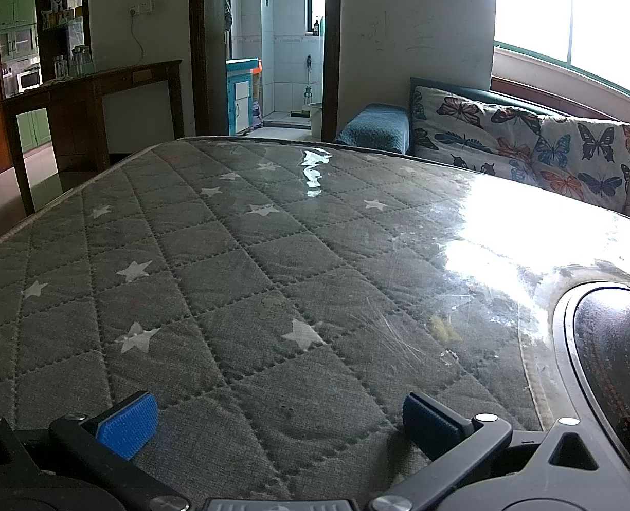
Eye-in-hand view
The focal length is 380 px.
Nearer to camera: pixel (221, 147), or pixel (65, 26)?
pixel (221, 147)
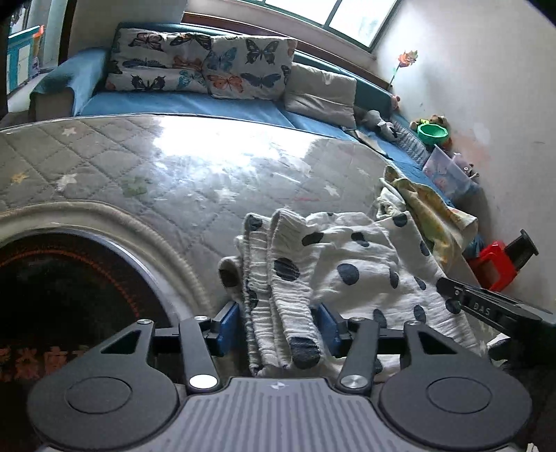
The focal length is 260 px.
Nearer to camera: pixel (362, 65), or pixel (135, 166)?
pixel (135, 166)
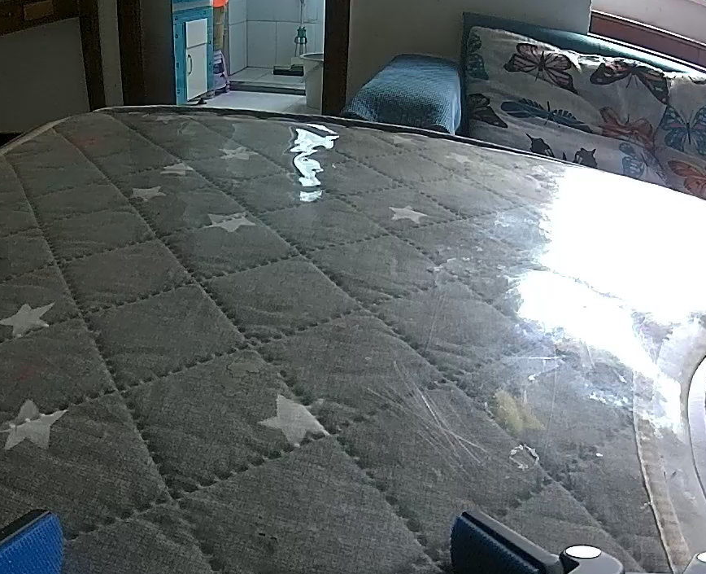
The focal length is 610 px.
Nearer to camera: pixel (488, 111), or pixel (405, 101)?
pixel (405, 101)
